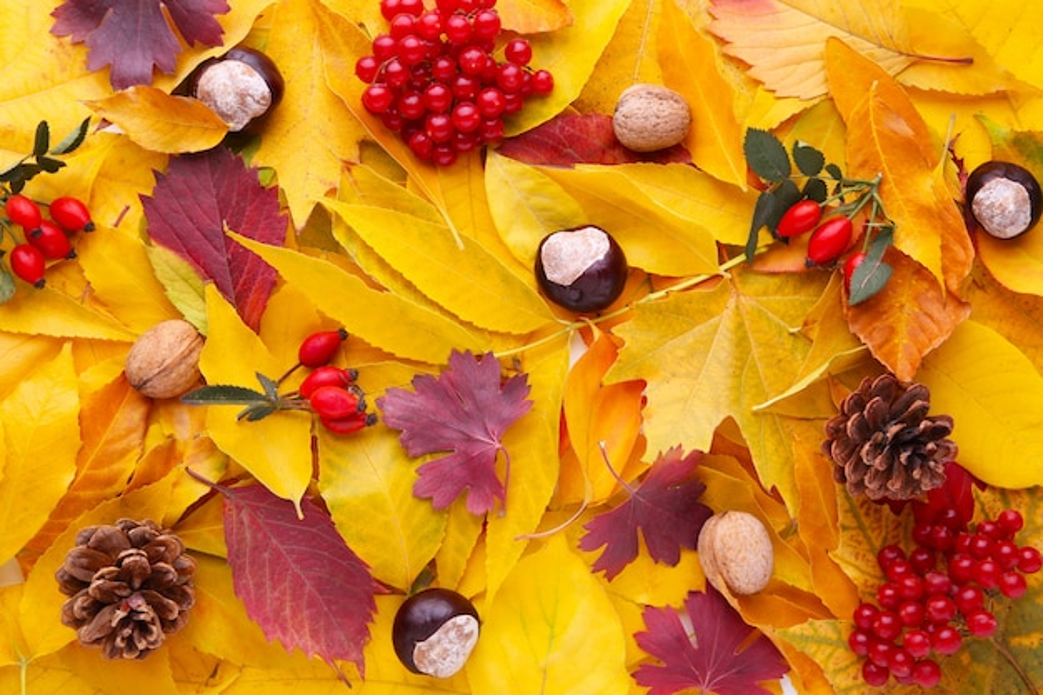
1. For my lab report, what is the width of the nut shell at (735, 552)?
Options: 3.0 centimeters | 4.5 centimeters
3.0 centimeters
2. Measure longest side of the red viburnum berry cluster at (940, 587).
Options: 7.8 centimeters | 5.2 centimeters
7.8 centimeters
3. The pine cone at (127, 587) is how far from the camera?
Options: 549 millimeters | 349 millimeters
549 millimeters
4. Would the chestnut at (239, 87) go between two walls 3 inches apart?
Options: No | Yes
Yes
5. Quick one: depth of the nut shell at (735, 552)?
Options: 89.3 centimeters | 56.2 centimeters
56.2 centimeters
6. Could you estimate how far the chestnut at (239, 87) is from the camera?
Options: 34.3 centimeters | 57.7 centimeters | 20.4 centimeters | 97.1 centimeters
57.7 centimeters
